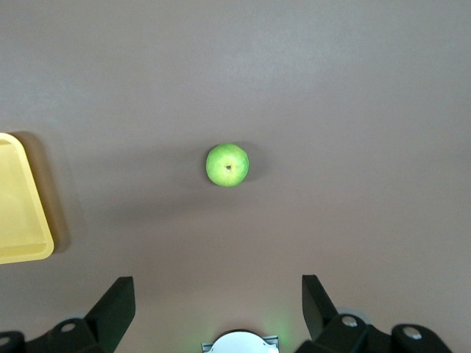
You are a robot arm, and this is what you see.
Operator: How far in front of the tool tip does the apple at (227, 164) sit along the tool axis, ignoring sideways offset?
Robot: around 13.5 inches
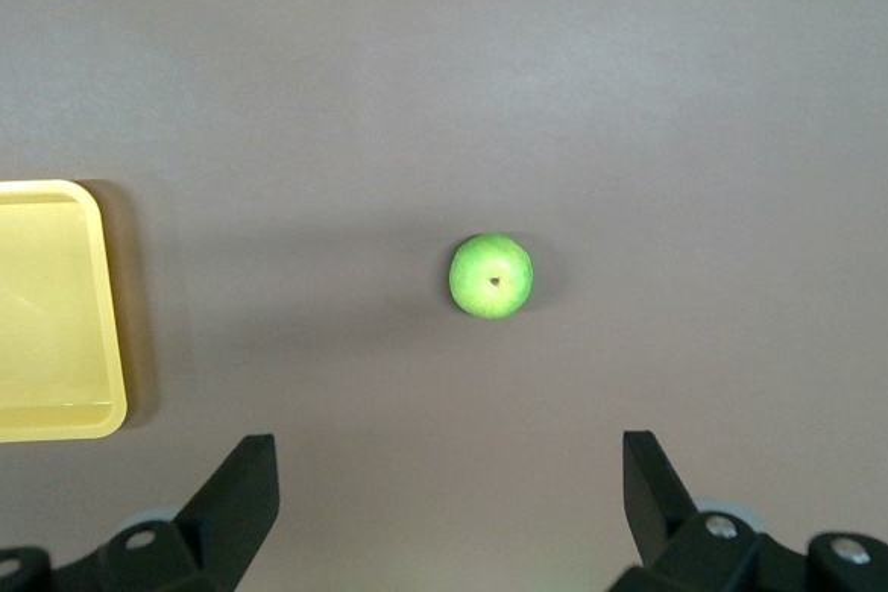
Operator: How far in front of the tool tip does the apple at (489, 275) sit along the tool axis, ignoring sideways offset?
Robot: around 14.6 inches
